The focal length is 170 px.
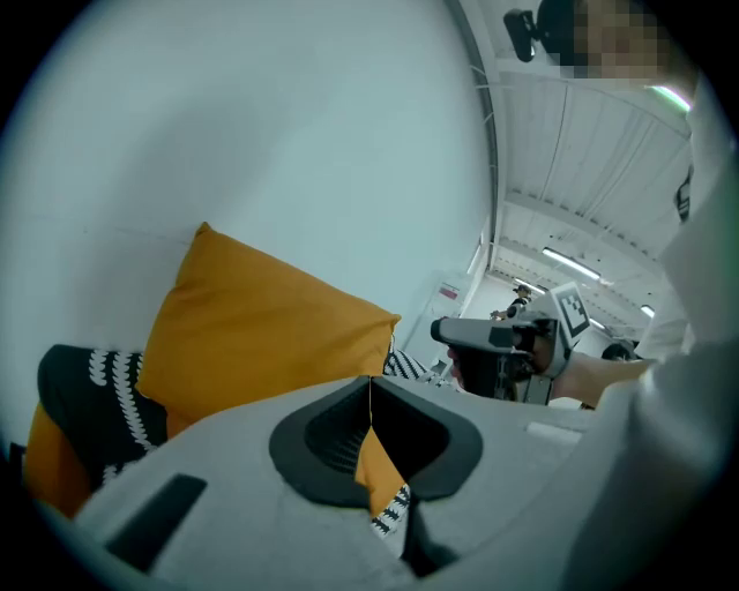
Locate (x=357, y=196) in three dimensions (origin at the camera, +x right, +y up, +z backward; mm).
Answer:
(-44, 327, -553)

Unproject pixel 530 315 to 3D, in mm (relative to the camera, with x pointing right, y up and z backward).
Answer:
(183, -27, -157)

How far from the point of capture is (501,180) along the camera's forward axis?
1.69 metres

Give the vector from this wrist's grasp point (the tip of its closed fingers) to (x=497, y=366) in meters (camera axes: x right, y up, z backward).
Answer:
(0.129, -0.027, -0.046)

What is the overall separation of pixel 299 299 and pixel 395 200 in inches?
24.28

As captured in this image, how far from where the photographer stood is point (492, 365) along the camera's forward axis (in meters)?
0.16

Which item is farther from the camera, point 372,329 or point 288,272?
point 372,329

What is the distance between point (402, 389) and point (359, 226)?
614 mm

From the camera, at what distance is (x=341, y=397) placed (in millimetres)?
77

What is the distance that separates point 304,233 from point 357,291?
1.208 feet

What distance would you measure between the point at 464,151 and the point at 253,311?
160.8 centimetres

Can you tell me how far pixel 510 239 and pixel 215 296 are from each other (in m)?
4.83

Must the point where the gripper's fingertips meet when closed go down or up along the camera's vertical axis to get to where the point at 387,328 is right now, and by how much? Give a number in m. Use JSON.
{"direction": "down", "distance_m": 0.040}

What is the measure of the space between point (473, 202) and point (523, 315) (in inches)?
76.09

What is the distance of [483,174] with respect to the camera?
59.26 inches

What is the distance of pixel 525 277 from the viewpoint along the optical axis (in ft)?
13.87

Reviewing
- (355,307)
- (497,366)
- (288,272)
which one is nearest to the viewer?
(497,366)

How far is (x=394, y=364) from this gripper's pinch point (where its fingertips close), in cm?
114.3

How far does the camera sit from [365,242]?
681 mm

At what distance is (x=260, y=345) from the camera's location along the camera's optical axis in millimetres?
260

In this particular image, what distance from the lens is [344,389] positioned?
8.7 cm

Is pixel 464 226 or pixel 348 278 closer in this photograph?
pixel 348 278

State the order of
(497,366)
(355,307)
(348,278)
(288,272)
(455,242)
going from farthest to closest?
(455,242), (348,278), (355,307), (288,272), (497,366)

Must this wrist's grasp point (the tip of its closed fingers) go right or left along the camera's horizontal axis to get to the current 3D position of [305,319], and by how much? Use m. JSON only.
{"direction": "left", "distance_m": 0.128}

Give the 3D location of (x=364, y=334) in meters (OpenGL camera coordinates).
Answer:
(-0.013, -0.093, -0.376)

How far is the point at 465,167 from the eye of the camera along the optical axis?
1122 millimetres

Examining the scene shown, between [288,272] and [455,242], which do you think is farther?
[455,242]
